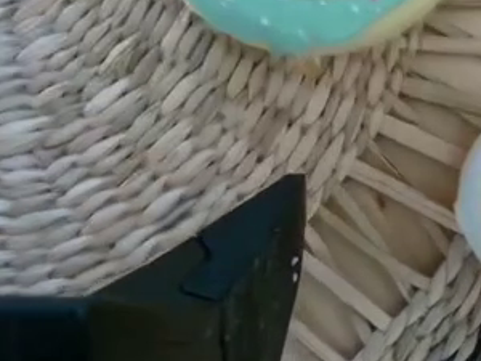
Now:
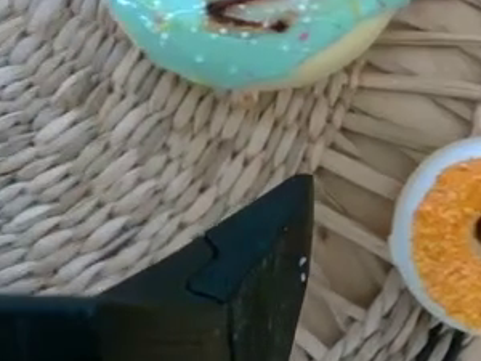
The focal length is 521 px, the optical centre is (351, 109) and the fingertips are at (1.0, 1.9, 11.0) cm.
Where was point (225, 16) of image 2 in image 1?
out of view
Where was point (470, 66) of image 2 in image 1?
out of view
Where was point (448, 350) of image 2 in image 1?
out of view
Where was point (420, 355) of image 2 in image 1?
out of view
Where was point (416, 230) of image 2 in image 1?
out of view
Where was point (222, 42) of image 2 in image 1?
[289, 3]
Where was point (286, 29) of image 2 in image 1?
out of view
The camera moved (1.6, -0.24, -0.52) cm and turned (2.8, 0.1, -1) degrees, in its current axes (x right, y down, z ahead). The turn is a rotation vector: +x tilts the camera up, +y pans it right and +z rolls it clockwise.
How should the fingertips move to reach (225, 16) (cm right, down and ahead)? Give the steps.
Match in image 1: out of view, so can't triangulate
Depth by eye ≈ 11.7 cm
Right of the camera = (x − centre x) × depth / focal length = (225 − 351) × 11.7 / 521 = -2.8 cm
Down from the camera = (y − centre y) × depth / focal length = (16 − 109) × 11.7 / 521 = -2.1 cm
Offset = (right, down, depth) − fingertips = (-2.8, -2.1, 11.7) − (1.0, 1.9, 11.0) = (-3.8, -4.0, 0.7) cm
Is that point where the fingertips would close? no
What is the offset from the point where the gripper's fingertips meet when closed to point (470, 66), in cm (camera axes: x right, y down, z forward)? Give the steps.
Match in image 1: out of view, so can't triangulate
Depth by eye ≈ 15.4 cm
Right of the camera = (x − centre x) × depth / focal length = (470 − 351) × 15.4 / 521 = 3.5 cm
Down from the camera = (y − centre y) × depth / focal length = (66 − 109) × 15.4 / 521 = -1.3 cm
Offset = (right, down, depth) − fingertips = (3.5, -1.3, 15.4) − (1.0, 1.9, 11.0) = (2.5, -3.2, 4.4) cm
Is that point where the fingertips would close? no
